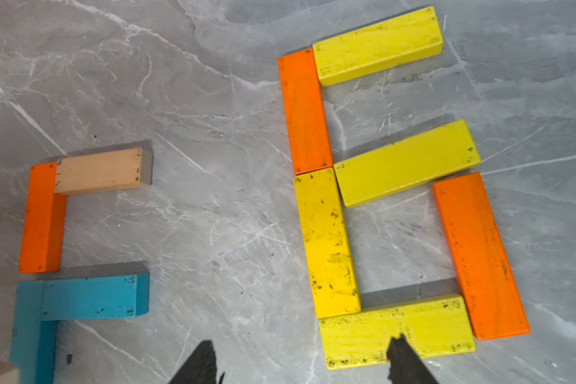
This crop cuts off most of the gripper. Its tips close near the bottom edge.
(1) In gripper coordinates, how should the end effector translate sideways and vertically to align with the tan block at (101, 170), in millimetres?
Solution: It's 175mm left and 30mm down.
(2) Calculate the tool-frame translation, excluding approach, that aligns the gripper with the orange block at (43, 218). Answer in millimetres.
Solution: You'd move 230mm left and 68mm down.
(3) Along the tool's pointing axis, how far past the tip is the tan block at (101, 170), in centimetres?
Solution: Close to 18.3cm.
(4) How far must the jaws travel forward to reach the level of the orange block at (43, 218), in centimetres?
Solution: About 17.1cm along the axis.
